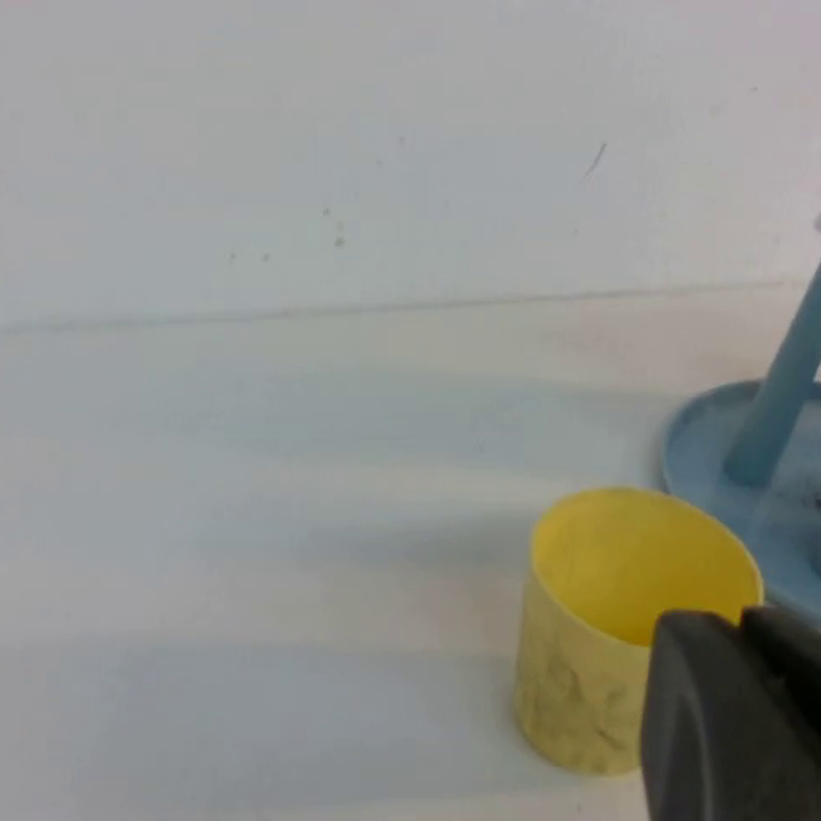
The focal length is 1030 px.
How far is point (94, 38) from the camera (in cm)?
52.9
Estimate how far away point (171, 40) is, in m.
0.54
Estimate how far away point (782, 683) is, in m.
0.09
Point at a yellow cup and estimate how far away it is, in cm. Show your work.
Position in the image: (620, 555)
Edges: (523, 729), (691, 506)
Size in pixels = √((691 − 523)² + (729 − 506)²) = 279 px
True size ≈ 10.7 cm
Distance = focal length × true size / size in pixels = 1030 × 10.7 / 279 = 39.5 cm
